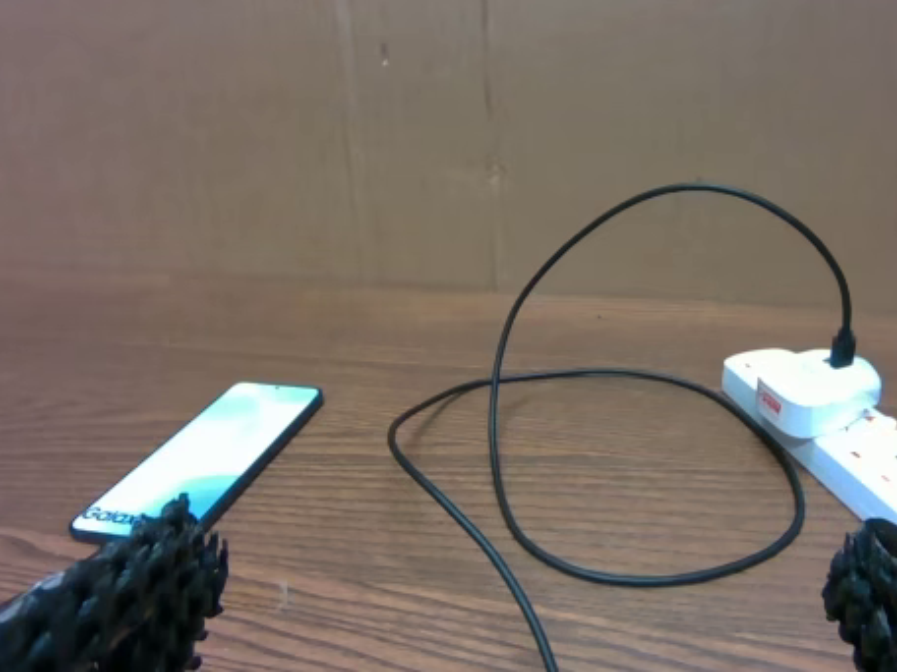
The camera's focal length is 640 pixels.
Tool tip moves 50 centimeters along its heading. Still short of the power strip at pixel (811, 399) afterwards?
Answer:
no
Would you say the phone at pixel (207, 462) is left or right of the gripper?
Answer:
left
Please say if the power strip at pixel (811, 399) is on the left or right of the tool.
Answer:
right
